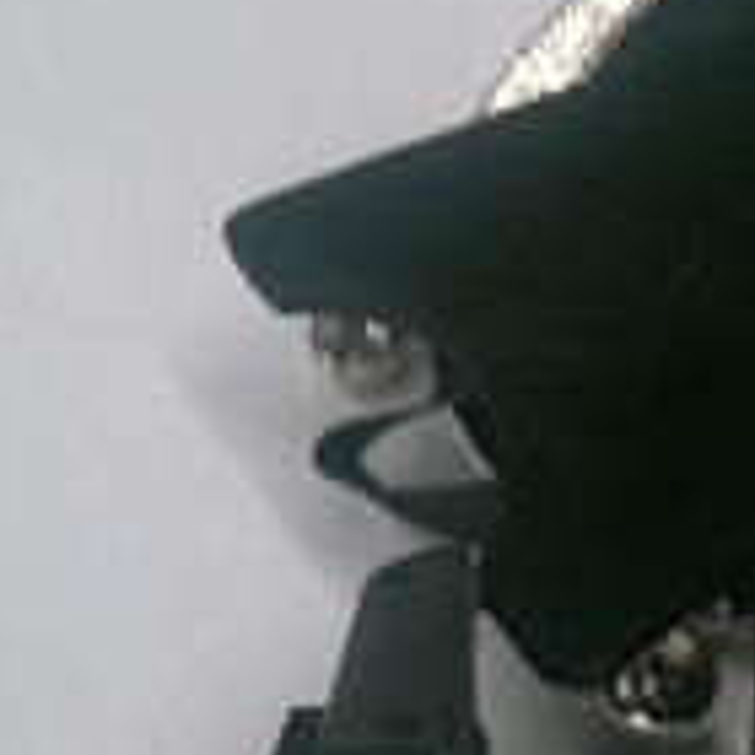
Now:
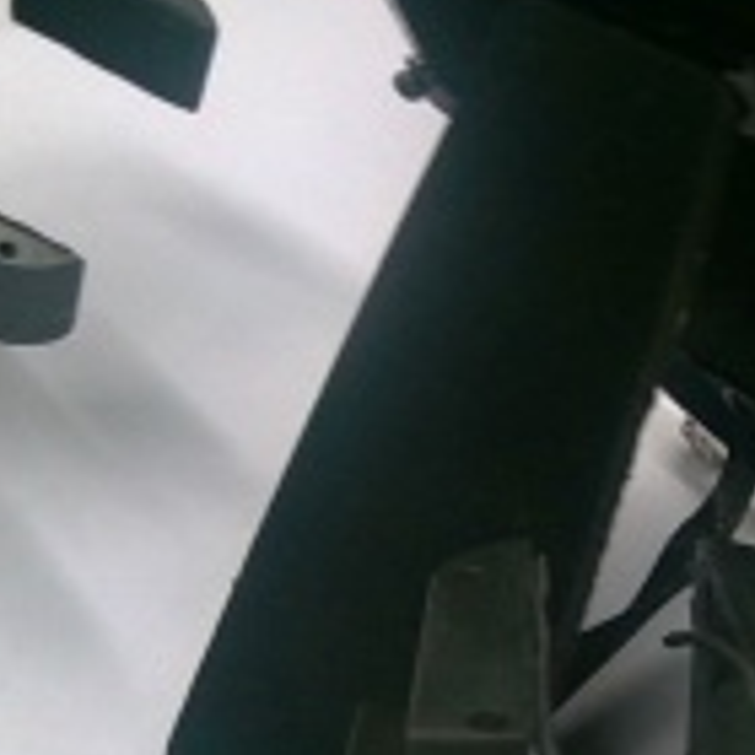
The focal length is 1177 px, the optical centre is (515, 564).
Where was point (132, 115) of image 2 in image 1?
out of view
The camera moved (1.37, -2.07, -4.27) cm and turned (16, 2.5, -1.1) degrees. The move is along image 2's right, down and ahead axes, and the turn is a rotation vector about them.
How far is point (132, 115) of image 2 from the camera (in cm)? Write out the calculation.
Match in image 1: out of view, so can't triangulate
Depth by eye ~ 35.3 cm
